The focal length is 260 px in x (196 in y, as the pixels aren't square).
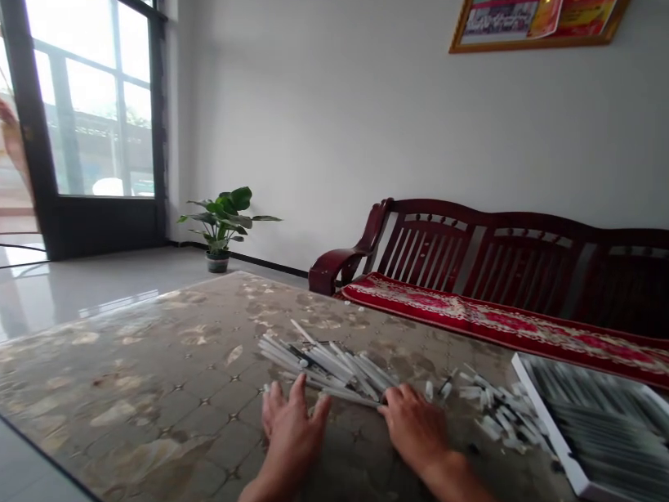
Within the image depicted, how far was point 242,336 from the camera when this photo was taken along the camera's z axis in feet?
1.92

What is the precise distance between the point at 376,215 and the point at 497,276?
80.9cm

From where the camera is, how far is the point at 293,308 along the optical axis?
0.73 meters

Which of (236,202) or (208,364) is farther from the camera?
(236,202)

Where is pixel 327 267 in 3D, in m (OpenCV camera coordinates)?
(-0.026, 0.095, 1.105)

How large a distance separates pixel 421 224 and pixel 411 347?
105.9 cm

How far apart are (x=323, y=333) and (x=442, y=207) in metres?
1.18

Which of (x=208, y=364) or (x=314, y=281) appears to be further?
(x=314, y=281)

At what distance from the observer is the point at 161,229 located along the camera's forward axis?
2.53m

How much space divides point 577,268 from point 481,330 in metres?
0.79

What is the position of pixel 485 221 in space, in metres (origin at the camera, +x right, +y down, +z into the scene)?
(0.831, -0.213, 1.346)

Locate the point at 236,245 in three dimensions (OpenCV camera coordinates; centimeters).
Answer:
(-69.4, -5.4, 190.7)

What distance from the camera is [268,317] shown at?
67.6cm

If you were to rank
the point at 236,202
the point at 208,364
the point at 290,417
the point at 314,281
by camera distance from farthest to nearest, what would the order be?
1. the point at 236,202
2. the point at 314,281
3. the point at 208,364
4. the point at 290,417

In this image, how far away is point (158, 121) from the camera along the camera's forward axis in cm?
215.9

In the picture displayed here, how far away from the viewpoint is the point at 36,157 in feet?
5.42

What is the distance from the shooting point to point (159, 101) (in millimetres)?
2078

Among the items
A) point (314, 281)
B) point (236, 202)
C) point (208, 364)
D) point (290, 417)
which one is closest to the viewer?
point (290, 417)

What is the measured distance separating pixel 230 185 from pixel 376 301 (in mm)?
1619

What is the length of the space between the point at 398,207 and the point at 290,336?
3.853 feet

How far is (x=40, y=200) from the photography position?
1.77 m

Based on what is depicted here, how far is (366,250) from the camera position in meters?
1.55
